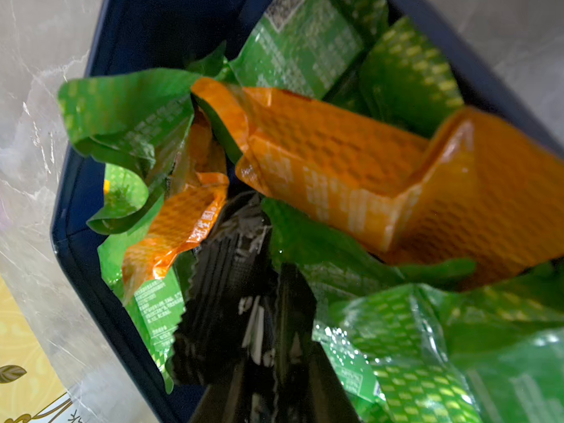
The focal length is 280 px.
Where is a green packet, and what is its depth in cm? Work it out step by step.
Location: (304, 45)
Opposite edges: (261, 19), (338, 79)
Size in pixels = √((338 - 261)² + (79 - 19)²) = 98 px
Physical size ≈ 3.4 cm
Depth = focal length × physical size / size in pixels = 280 × 3.4 / 98 = 9.7 cm
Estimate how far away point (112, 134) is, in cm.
8.8
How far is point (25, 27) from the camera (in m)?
0.218
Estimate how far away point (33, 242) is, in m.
0.338
